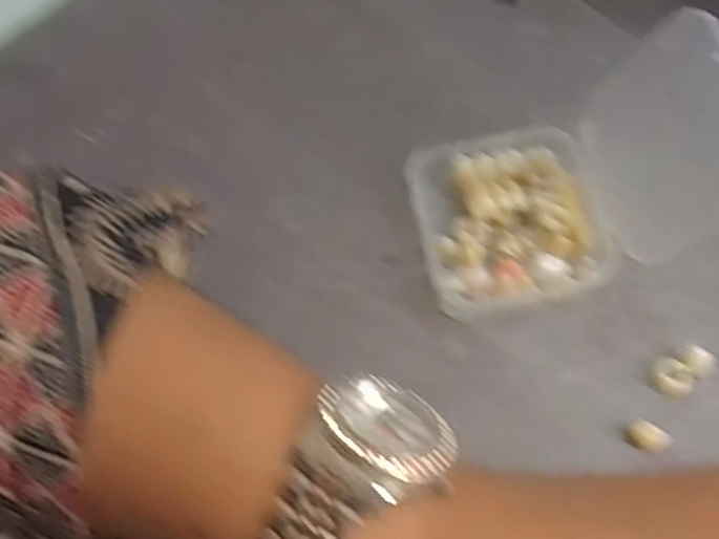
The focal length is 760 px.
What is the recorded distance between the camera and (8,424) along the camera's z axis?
16.5 centimetres

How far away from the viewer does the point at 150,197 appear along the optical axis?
211 mm

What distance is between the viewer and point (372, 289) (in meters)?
0.244

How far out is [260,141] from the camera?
271 mm

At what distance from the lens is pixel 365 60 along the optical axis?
0.925ft

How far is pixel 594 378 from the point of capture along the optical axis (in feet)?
0.753

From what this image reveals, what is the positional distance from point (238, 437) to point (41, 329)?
0.051 meters

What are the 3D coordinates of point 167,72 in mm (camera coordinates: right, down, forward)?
(-70, -72, 277)

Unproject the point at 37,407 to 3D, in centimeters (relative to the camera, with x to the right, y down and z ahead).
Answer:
(-7.0, 3.0, 16.4)

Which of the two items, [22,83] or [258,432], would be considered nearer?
[258,432]

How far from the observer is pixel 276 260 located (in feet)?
0.811

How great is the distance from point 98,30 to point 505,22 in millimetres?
152

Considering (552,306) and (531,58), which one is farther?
(531,58)

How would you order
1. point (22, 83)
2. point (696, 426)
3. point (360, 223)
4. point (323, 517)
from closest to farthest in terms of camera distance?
point (323, 517), point (696, 426), point (360, 223), point (22, 83)

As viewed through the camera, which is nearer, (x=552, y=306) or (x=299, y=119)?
(x=552, y=306)

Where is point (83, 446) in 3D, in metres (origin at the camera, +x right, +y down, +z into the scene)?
(-0.060, 0.038, 0.164)

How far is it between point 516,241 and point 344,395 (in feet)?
0.332

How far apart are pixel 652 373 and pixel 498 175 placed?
7.8 centimetres

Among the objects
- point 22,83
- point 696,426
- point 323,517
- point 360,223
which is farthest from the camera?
point 22,83

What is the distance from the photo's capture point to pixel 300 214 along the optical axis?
25.6 centimetres

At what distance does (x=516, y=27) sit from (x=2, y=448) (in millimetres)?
221

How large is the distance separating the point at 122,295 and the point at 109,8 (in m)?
0.157

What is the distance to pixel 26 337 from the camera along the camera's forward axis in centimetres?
16.6
